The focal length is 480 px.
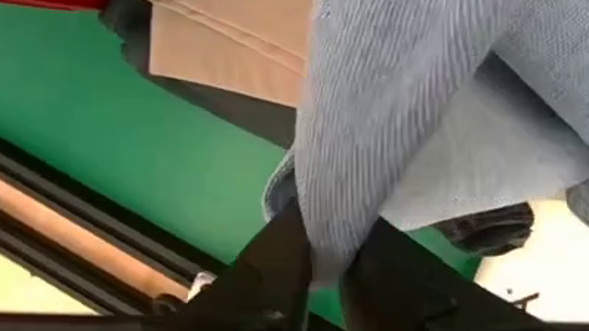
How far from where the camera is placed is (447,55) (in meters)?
0.086

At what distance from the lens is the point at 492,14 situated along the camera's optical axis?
87 mm

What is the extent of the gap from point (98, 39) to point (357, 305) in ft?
0.966

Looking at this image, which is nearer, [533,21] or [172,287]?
[533,21]

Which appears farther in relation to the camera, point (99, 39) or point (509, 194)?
point (99, 39)

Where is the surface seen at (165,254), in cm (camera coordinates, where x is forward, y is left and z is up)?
(32.6, 8.9, -6.1)

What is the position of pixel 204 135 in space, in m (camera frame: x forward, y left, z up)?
(0.319, 0.060, 0.021)

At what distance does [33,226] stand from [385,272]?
13.85 inches

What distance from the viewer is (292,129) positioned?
0.273 m

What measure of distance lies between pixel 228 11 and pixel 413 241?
173 millimetres

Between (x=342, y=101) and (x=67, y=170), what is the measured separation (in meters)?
0.310

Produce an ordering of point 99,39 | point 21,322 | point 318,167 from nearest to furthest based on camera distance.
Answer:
1. point 21,322
2. point 318,167
3. point 99,39

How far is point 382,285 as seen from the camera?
2.81 inches

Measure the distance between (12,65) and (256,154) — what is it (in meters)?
0.192

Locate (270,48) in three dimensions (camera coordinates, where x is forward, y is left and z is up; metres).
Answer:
(0.229, 0.012, 0.057)

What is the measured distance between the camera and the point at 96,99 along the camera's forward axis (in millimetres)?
326

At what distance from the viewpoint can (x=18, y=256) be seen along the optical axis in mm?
346

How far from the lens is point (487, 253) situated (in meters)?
0.270

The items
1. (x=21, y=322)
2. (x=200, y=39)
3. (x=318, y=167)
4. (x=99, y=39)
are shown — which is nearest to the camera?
(x=21, y=322)

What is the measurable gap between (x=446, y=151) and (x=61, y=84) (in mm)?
290

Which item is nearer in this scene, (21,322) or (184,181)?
(21,322)

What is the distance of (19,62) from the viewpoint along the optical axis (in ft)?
1.081

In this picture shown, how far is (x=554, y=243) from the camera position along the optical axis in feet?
0.933
